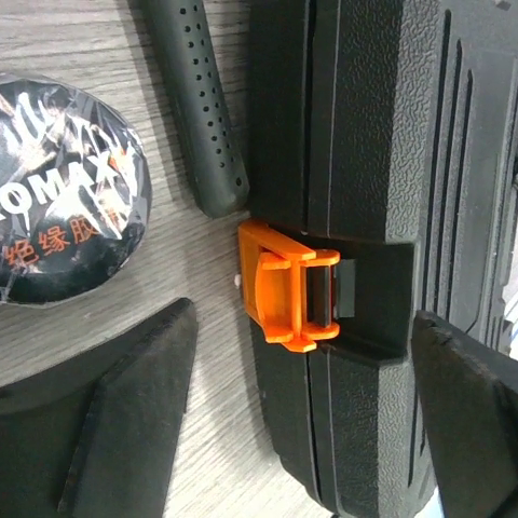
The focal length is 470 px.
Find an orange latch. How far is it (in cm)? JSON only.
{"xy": [276, 259], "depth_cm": 15.9}
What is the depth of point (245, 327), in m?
0.20
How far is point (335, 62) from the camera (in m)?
0.14
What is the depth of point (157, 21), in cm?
12.9
